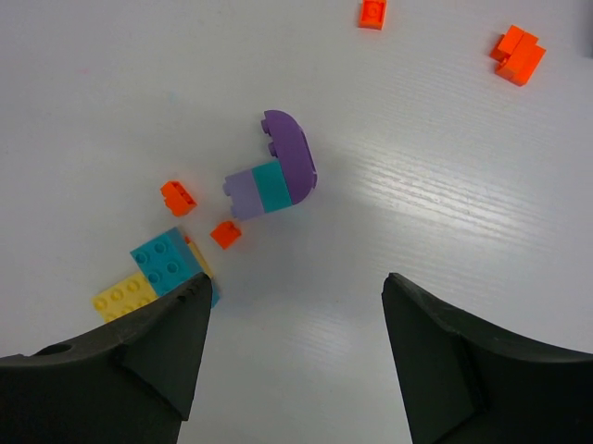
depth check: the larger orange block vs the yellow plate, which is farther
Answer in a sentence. The more distant is the yellow plate.
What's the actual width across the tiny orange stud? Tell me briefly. About 1.7 cm, judging by the image.
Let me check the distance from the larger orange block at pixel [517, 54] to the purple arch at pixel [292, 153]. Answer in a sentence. My estimate is 15.5 cm.
